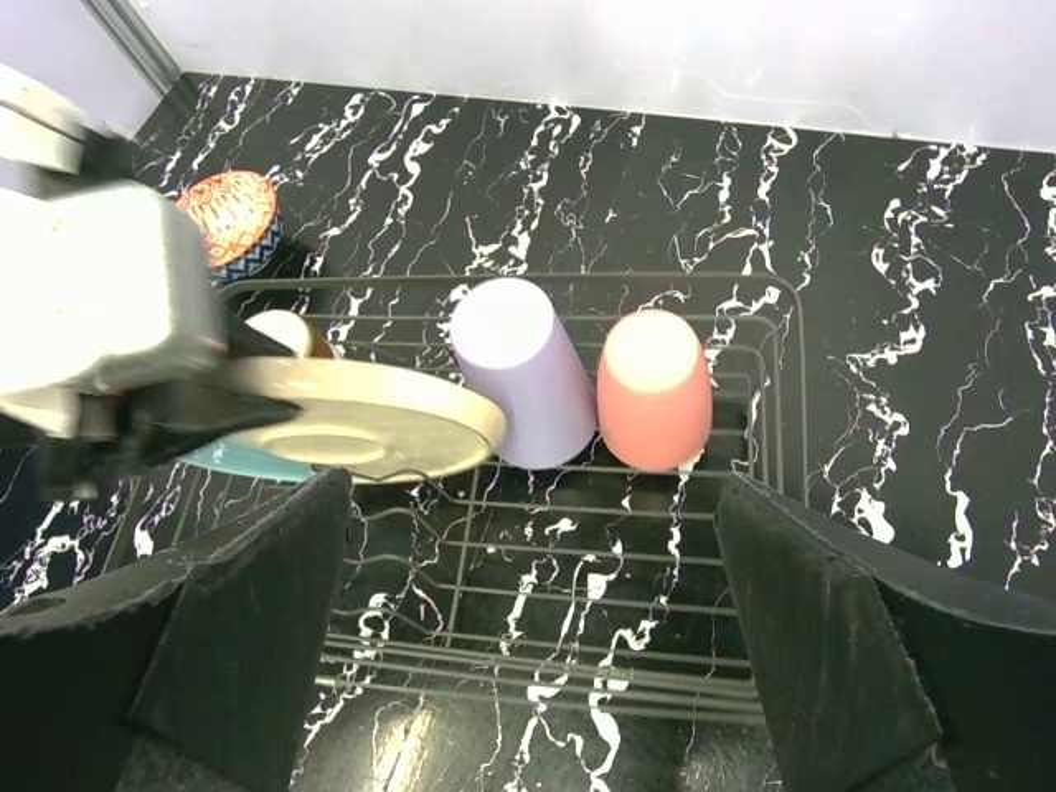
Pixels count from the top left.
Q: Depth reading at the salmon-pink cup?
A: 35.9 cm
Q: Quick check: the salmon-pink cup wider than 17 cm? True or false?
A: false
